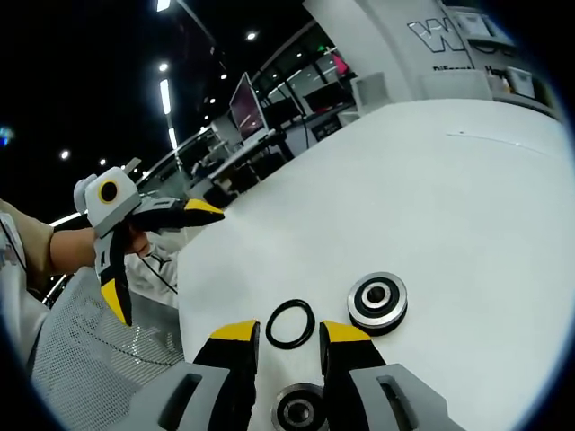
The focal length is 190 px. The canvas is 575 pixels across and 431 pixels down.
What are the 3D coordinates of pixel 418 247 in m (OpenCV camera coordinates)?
(0.113, 0.017, 0.139)

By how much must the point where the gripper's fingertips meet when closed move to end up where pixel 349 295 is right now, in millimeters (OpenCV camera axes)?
(38, -14, -2)

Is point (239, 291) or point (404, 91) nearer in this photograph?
point (239, 291)

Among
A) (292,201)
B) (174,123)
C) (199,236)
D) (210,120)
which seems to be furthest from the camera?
(210,120)

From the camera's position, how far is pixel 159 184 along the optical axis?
12.443 ft

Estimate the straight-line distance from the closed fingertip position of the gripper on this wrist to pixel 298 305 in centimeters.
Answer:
3.5

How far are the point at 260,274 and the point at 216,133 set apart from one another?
484.4 centimetres

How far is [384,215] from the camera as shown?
0.194 metres

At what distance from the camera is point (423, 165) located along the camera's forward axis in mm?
223

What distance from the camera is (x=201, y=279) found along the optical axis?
0.283m

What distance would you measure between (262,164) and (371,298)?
2775mm

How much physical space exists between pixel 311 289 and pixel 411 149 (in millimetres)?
309

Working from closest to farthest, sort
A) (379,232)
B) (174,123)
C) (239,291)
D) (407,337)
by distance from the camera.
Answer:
1. (407,337)
2. (379,232)
3. (239,291)
4. (174,123)

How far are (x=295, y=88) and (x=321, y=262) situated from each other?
4166 millimetres

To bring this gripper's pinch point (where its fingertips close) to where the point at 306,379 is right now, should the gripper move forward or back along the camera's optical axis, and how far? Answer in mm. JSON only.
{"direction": "back", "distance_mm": 23}

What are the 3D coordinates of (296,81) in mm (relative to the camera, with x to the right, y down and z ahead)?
(128, -2962, 2984)

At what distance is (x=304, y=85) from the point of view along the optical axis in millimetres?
2979

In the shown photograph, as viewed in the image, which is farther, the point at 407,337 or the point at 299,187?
the point at 299,187

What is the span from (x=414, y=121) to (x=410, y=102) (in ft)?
1.458

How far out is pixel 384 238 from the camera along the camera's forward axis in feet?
0.553

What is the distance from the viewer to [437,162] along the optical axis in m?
0.212

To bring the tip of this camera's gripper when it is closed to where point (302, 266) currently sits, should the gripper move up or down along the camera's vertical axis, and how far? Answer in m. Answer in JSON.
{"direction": "up", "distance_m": 0.022}

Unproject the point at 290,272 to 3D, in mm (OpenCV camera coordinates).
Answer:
(1, 47, 199)

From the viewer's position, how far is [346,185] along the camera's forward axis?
0.288m

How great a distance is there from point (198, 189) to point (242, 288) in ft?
10.954

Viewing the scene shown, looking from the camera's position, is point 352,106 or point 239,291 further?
point 352,106

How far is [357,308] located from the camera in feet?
0.369
